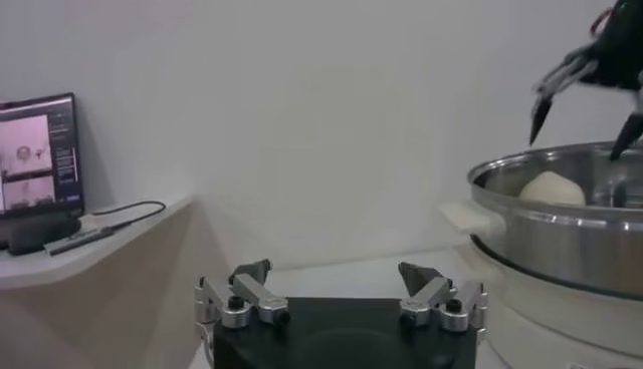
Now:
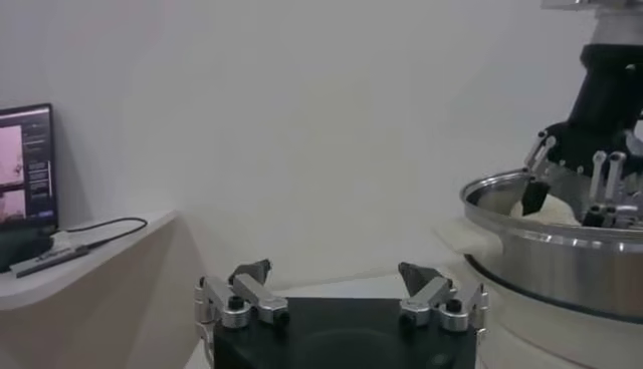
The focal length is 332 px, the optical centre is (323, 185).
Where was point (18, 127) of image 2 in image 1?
[44, 117]
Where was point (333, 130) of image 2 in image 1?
[344, 114]
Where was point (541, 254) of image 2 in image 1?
[545, 234]
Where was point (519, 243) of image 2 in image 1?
[524, 223]
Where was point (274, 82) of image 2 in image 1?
[286, 67]
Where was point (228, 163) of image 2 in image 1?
[242, 148]
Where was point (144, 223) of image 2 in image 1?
[163, 206]
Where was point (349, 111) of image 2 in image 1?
[360, 95]
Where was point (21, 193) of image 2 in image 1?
[50, 178]
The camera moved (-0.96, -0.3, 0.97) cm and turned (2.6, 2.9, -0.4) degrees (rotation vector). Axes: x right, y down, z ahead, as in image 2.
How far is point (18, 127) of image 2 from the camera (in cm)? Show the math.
Match in image 1: (44, 117)
Lens distortion: small
Without the rotation = (44, 117) rotated by (-2.6, -2.9, 0.4) degrees = (17, 128)
Parallax in x = 17 − 18 = -1 px, too small to triangulate
Depth ≈ 67.1 cm
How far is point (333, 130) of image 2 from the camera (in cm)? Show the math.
Match in image 1: (344, 114)
Lens distortion: small
Without the rotation = (344, 114) rotated by (-2.6, -2.9, 0.4) degrees = (327, 130)
Parallax in x = 327 − 333 = -6 px, too small to triangulate
Depth ≈ 65.9 cm
